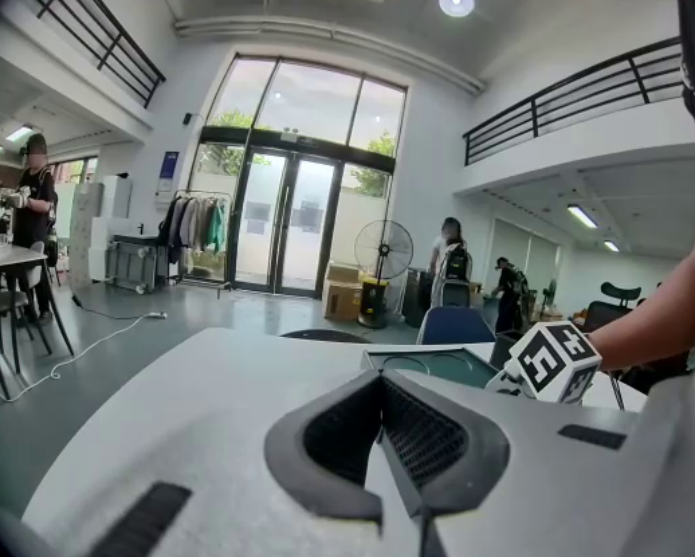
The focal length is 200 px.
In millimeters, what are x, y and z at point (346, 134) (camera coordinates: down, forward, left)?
(-2712, 3344, 85)

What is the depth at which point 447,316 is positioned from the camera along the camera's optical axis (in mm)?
804

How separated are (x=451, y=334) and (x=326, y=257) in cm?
309.3

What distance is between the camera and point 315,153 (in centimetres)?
329.5

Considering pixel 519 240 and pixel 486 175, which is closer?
pixel 486 175

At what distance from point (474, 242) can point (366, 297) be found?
9.008 ft

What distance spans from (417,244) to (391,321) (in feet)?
5.118

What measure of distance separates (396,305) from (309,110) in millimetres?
4027

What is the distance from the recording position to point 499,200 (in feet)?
12.356

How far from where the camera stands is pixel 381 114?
336.0 centimetres

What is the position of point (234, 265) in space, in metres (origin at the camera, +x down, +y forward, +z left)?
(-0.224, 3.458, 2.031)

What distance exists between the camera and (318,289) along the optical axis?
148.52 inches

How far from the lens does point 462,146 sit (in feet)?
11.164

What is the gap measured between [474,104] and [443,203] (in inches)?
105.04

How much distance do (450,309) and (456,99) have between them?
5.135 metres

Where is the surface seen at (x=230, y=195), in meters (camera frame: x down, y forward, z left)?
(-1.387, 3.140, 2.041)

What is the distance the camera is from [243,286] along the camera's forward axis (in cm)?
356.3

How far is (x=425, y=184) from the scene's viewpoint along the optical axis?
347.9 cm

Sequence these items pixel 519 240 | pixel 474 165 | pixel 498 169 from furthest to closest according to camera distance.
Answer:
pixel 519 240 > pixel 474 165 > pixel 498 169

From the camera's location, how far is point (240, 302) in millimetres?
2993

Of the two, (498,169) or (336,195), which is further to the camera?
(336,195)

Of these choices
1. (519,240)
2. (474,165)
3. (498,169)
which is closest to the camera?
(498,169)

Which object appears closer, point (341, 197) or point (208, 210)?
point (208, 210)
